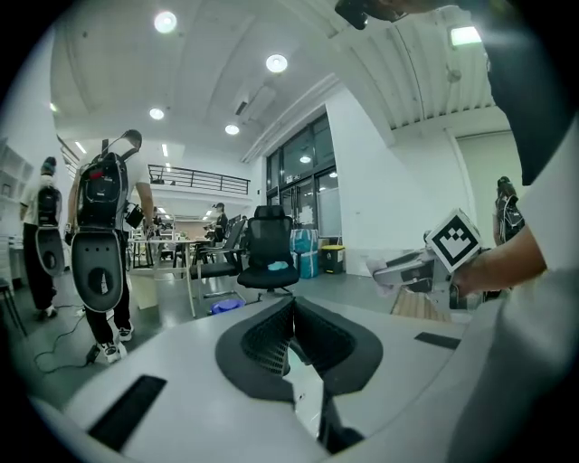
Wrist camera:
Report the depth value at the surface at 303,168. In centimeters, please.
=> Somewhere near 394.6 cm.
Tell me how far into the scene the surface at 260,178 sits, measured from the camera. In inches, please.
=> Estimated at 205.3 in.
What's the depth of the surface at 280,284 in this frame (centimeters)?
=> Maybe 98.1 cm.
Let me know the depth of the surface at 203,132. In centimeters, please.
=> Maybe 399.3 cm.
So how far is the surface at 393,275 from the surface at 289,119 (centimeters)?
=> I get 505.2 cm.
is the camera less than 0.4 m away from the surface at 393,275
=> yep
